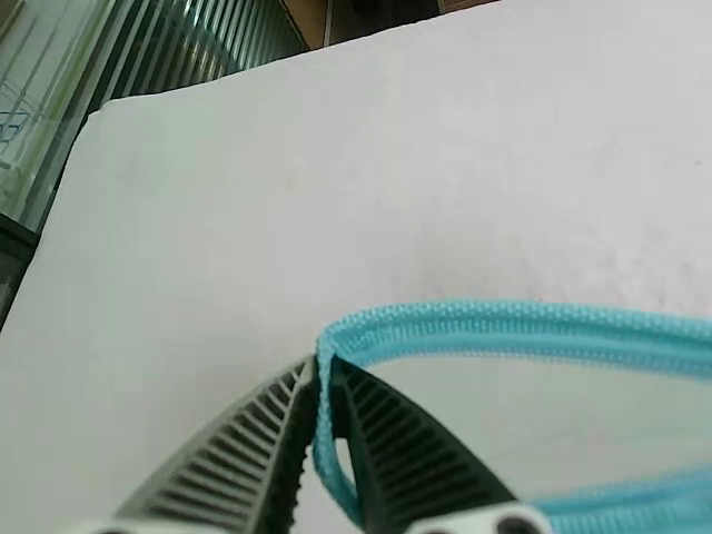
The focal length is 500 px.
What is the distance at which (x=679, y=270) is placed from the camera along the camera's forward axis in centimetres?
24.7

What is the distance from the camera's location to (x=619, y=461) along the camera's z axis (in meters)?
0.226

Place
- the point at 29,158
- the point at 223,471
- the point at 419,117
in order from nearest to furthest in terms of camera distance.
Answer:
the point at 223,471
the point at 419,117
the point at 29,158

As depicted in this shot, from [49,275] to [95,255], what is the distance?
4.3 cm

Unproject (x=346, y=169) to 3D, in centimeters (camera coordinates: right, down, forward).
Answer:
(-0.7, -6.5, 33.2)

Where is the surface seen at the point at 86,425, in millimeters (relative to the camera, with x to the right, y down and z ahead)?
(-176, 103, 329)

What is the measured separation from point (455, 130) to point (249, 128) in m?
0.153

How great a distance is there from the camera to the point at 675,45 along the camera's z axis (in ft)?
0.942

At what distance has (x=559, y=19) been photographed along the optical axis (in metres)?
0.319

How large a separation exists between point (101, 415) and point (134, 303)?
0.076m

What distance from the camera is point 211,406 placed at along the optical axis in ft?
0.996

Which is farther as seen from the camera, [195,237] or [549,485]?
[195,237]

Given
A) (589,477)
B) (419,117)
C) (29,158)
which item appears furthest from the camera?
(29,158)

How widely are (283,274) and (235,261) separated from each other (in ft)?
0.125

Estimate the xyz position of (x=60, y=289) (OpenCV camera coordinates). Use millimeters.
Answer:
(-222, 17, 378)

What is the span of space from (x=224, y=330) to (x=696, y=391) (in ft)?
0.838

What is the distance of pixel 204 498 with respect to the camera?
8.0cm

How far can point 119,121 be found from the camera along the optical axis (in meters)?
0.421

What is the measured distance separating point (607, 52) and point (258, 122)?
0.234 metres

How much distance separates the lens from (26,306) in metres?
0.383

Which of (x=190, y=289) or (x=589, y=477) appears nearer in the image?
(x=589, y=477)

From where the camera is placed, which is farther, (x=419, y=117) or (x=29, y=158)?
(x=29, y=158)

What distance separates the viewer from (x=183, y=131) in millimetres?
393
